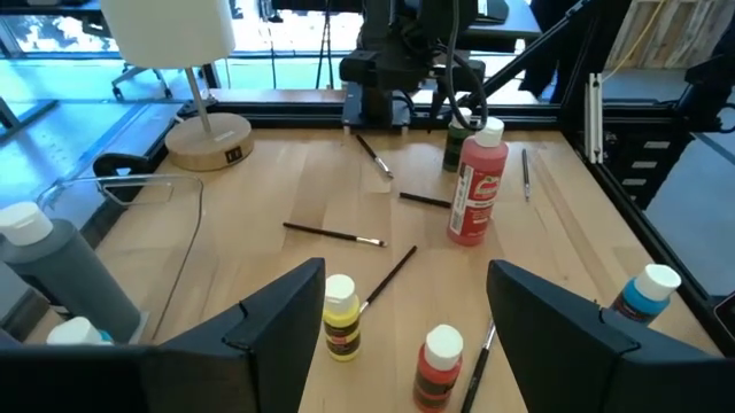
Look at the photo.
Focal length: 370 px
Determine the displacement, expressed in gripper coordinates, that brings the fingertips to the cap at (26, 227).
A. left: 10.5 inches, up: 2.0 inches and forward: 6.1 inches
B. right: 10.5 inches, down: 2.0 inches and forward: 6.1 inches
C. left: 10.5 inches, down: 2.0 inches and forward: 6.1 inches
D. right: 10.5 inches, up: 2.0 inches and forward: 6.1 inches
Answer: C
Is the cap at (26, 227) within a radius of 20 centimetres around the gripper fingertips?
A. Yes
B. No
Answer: B
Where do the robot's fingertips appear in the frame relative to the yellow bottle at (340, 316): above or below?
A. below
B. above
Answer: B
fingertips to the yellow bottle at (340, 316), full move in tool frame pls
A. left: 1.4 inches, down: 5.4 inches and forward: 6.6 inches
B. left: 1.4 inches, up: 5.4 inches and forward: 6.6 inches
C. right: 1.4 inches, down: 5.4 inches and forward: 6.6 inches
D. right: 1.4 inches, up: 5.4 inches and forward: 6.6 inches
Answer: A
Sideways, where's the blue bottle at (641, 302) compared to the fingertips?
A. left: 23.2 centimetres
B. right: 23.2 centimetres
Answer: B
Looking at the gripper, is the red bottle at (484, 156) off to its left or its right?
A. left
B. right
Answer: B
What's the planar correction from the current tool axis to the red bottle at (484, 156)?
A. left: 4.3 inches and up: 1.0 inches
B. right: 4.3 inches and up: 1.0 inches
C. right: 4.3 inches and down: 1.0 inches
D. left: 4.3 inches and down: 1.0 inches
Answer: C
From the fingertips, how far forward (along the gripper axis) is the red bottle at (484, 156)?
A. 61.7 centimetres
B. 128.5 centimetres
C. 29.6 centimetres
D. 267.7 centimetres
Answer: C
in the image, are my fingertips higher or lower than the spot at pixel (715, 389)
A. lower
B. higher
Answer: B
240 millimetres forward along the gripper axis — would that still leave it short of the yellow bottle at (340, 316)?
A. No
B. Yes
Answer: A
